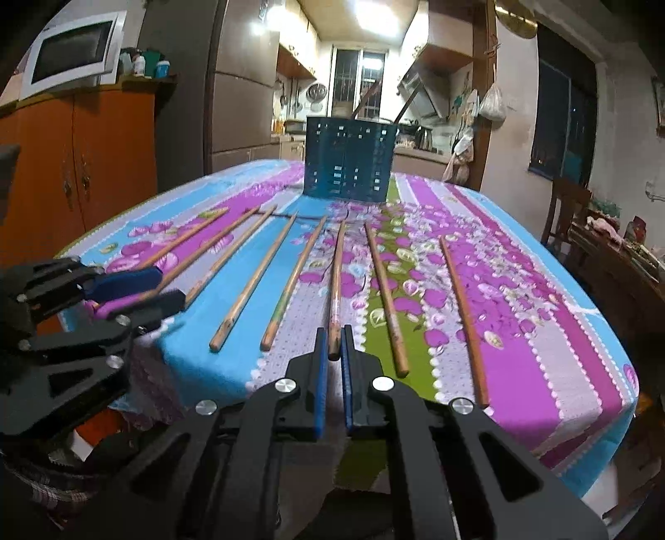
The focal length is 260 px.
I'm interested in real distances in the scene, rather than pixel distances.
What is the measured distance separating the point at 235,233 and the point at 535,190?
6.320ft

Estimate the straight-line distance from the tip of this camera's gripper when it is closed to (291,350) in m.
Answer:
0.03

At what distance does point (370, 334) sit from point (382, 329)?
0.01 meters

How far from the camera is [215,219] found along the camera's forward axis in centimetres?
31.4

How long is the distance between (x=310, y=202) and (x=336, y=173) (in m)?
0.07

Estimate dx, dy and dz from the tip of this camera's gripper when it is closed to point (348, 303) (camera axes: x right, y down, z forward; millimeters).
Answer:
(9, -15, 62)

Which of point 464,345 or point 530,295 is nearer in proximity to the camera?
point 464,345

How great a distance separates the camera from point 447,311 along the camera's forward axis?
19.1 cm

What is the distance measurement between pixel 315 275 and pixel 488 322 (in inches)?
6.07

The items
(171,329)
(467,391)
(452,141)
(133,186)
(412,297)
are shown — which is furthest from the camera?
(452,141)

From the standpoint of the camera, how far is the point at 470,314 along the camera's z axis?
0.621 feet

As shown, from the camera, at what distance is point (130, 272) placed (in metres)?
0.13

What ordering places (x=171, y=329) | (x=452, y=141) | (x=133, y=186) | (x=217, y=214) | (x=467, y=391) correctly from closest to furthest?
(x=467, y=391), (x=171, y=329), (x=217, y=214), (x=133, y=186), (x=452, y=141)

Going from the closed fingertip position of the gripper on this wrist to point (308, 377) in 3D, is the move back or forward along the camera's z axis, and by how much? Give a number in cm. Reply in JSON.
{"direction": "back", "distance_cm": 4.2}

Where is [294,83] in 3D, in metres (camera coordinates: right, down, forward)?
(-0.555, -2.680, 2.802)

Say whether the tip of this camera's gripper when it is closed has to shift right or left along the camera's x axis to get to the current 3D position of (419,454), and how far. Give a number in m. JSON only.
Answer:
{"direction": "right", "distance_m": 0.020}

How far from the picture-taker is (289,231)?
0.29m

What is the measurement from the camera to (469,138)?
1296mm

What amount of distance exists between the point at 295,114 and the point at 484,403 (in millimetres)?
3826

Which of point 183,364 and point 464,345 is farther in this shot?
point 464,345

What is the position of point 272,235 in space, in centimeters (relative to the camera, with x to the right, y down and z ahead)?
(-7.0, -4.5, 28.1)

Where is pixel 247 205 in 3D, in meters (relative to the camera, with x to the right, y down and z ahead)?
(-0.134, -0.107, 0.369)

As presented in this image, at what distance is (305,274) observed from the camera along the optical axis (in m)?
0.22

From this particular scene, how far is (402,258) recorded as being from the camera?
0.26 m

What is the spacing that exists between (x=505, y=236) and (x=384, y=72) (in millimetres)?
3669

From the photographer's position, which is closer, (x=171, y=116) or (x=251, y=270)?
(x=251, y=270)

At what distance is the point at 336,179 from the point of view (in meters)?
0.40
